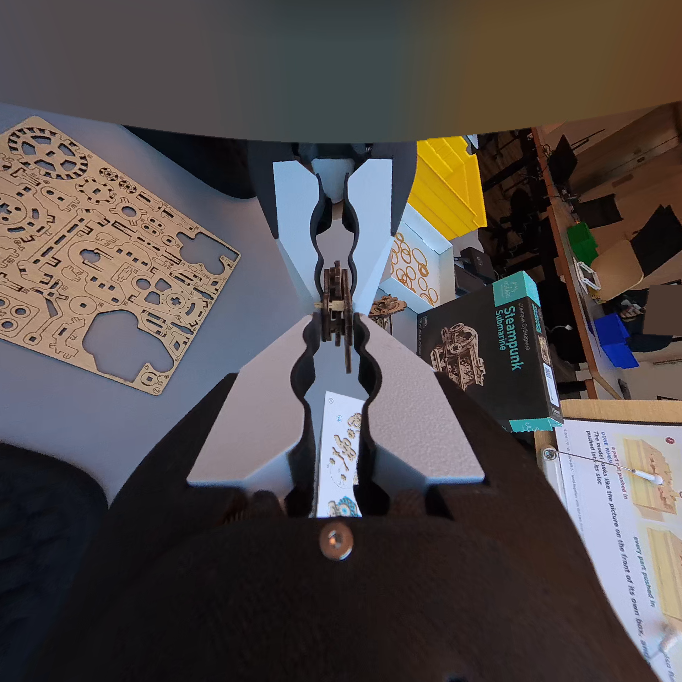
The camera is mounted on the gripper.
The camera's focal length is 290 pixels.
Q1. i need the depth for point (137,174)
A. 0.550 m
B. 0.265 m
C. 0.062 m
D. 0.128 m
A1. B

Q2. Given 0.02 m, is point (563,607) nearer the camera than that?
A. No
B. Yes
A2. A

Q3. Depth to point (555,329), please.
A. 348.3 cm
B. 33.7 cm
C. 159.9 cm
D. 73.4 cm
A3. C

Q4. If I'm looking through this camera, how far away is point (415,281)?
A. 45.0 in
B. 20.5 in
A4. B

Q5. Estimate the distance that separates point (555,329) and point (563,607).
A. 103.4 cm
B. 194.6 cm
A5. B

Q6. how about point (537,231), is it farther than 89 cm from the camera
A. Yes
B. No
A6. A

